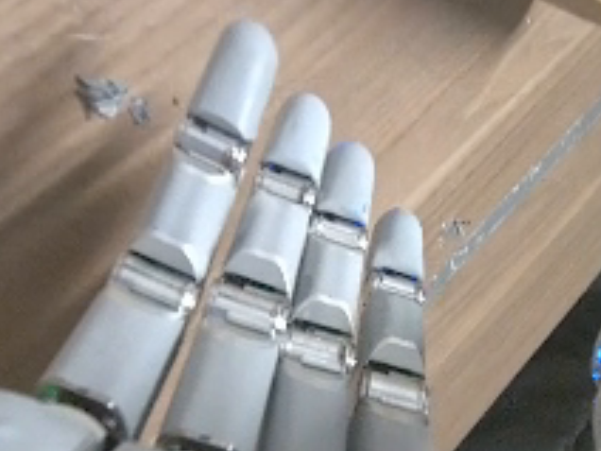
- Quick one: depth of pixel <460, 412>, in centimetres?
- 55.1 centimetres
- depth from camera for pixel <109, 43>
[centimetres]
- 18.5 centimetres
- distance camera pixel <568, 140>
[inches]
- 17.7 inches
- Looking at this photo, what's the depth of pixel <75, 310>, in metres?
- 0.209 metres
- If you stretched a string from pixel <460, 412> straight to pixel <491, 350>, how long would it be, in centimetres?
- 6.3 centimetres
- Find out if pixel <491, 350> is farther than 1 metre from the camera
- No
